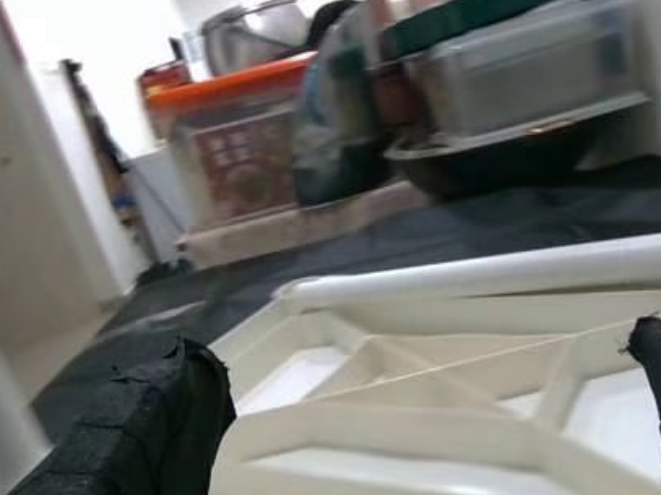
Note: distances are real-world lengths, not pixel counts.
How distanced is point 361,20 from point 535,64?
512 millimetres

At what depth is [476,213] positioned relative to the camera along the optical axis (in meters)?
0.90

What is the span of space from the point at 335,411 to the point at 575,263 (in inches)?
8.49

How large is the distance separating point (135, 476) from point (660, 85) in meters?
0.99

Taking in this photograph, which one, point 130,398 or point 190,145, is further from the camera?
point 190,145

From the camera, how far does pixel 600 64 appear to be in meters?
0.92

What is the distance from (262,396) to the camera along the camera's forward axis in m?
0.55

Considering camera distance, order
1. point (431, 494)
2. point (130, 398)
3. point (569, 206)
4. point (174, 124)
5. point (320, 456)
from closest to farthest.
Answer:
point (130, 398) → point (431, 494) → point (320, 456) → point (569, 206) → point (174, 124)

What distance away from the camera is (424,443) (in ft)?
1.30

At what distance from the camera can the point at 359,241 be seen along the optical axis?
93.1 centimetres

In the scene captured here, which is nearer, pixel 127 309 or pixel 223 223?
pixel 127 309

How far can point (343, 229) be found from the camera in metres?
1.30

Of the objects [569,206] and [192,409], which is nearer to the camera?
[192,409]

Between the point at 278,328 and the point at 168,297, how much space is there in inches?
13.83

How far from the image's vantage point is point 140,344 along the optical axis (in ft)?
2.57

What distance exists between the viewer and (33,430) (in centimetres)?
45.6

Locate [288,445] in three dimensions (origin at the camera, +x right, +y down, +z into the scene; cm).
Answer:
(-2.9, 13.6, 44.9)

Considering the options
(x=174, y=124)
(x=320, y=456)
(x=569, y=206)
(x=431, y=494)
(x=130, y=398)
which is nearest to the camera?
(x=130, y=398)

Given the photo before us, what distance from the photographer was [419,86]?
3.635 ft

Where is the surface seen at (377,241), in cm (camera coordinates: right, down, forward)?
(6.5, -0.8, 91.0)

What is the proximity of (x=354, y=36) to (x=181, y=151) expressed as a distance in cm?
41.0

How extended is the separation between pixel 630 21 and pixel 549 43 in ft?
0.38

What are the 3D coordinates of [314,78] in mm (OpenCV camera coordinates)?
(-29, -322, 1307)
